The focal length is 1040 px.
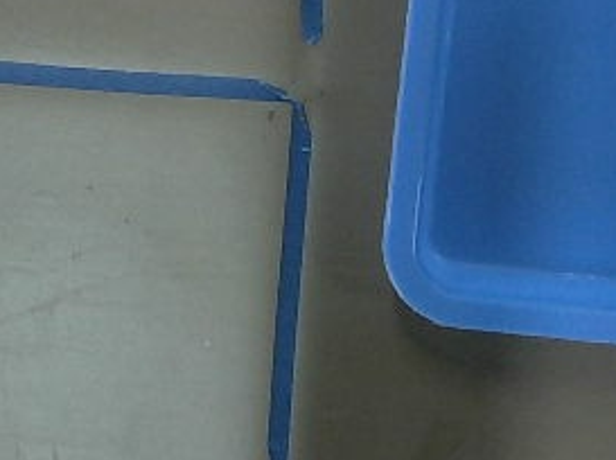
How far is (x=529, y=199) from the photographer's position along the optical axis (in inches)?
19.26

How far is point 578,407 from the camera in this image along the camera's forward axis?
0.51m

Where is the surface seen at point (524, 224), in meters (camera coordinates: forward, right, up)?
(0.491, 0.100, 0.003)

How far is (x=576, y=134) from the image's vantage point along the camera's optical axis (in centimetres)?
48.5

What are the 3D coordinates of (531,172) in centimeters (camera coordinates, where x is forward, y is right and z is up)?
(48.7, 10.3, 2.7)

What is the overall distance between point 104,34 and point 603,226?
24.7 centimetres

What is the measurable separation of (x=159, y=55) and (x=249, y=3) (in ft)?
0.16

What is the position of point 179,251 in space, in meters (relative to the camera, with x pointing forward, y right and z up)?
(0.489, -0.060, -0.010)

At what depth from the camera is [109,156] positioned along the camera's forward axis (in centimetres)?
48.1

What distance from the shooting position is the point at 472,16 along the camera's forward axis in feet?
1.56

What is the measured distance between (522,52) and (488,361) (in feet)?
0.48

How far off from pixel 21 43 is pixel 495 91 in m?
0.22

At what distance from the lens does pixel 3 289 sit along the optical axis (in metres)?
0.49

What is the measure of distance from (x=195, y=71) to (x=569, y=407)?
23.6 cm

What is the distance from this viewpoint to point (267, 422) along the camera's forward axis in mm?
502

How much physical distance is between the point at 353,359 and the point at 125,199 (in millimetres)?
131

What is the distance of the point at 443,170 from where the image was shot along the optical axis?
48.6 cm

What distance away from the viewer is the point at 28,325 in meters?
0.49
